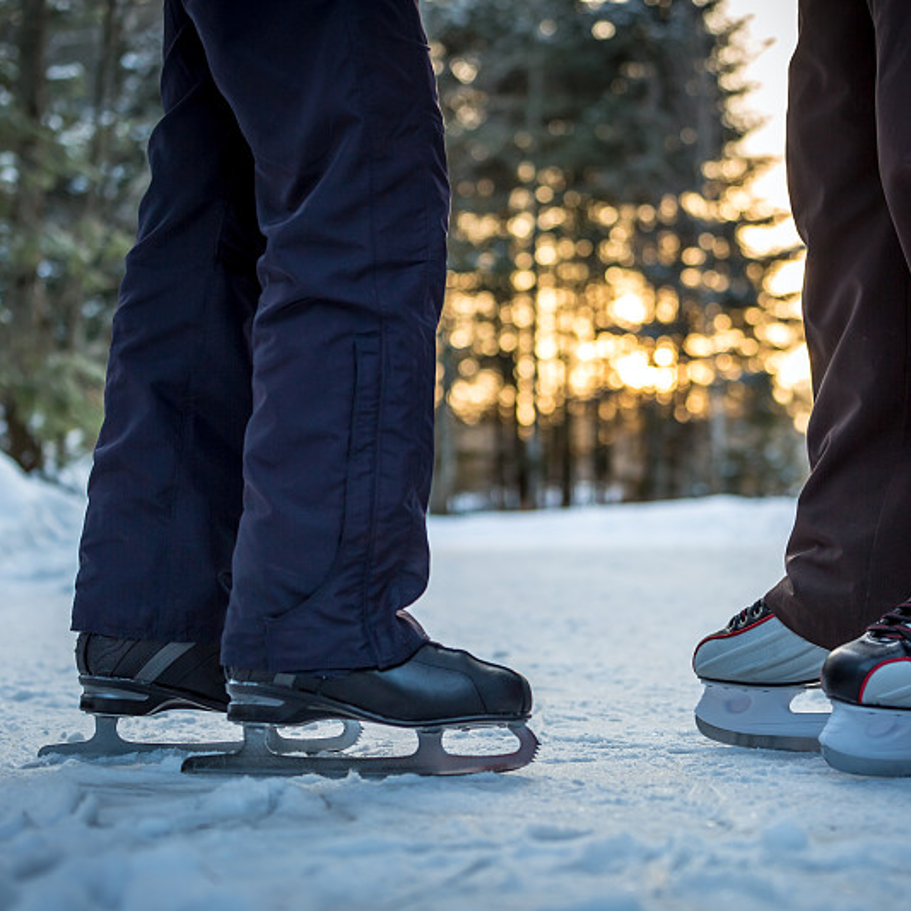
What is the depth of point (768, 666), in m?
1.525
